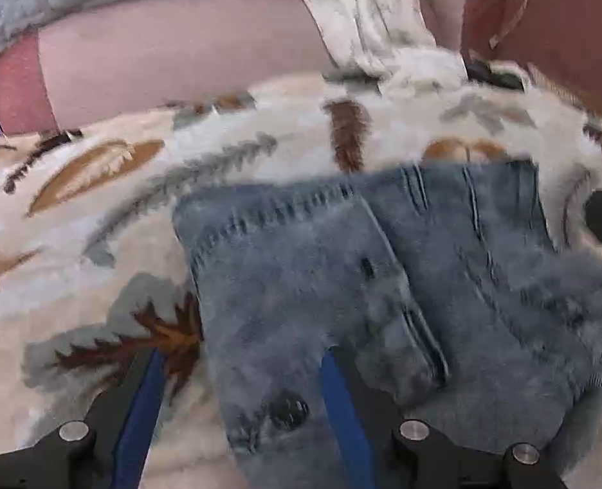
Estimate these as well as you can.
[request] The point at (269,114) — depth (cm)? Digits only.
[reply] 47.8
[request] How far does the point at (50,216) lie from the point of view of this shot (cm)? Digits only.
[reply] 31.7
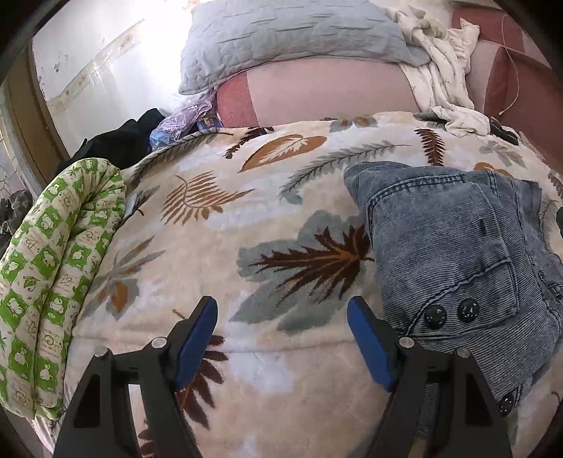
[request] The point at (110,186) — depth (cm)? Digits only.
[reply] 30.7
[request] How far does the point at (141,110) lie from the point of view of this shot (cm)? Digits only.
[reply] 61.4
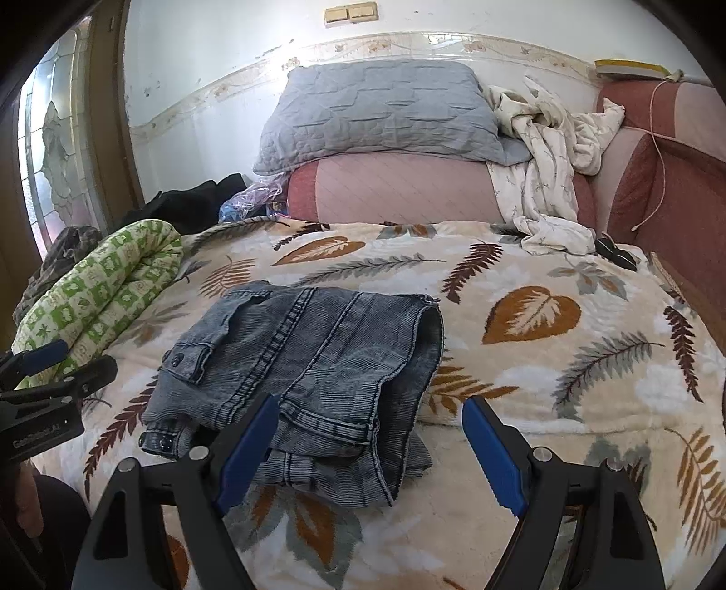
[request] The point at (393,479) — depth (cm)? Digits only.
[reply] 15.5
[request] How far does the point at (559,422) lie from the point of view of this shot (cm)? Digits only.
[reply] 19.0
